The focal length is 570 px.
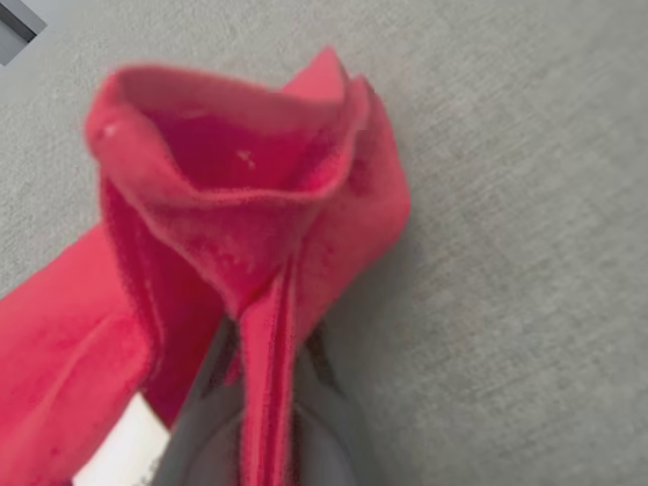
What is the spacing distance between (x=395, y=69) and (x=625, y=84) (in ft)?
0.165

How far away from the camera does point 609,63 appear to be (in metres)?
0.117

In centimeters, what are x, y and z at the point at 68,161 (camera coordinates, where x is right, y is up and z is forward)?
(-9.2, 2.9, 19.8)

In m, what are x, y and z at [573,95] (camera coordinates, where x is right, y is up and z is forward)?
(0.048, 0.028, 0.117)

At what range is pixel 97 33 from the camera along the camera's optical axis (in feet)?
0.838

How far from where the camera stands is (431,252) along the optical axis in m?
0.114

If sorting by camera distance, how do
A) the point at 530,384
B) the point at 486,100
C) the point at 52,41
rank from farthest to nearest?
the point at 52,41 > the point at 486,100 > the point at 530,384

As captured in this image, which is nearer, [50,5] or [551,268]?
[551,268]

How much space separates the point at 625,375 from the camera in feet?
0.295

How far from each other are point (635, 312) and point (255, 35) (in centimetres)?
13.4

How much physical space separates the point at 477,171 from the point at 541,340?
38 millimetres

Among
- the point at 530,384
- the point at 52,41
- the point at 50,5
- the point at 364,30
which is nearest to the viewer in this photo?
the point at 530,384

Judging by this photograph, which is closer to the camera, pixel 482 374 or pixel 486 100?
pixel 482 374

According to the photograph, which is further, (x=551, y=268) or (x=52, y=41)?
(x=52, y=41)

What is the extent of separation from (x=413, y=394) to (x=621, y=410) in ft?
0.104

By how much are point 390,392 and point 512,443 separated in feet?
0.073

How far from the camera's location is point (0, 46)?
60.9 centimetres

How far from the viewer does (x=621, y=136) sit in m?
0.109

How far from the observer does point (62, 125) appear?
21.8 centimetres

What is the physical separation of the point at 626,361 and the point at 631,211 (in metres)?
0.026

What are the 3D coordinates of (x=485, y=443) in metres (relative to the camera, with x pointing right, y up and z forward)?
(0.026, -0.032, 0.094)

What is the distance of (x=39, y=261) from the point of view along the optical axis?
17.5cm

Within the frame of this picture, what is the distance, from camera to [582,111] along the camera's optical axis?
0.377ft
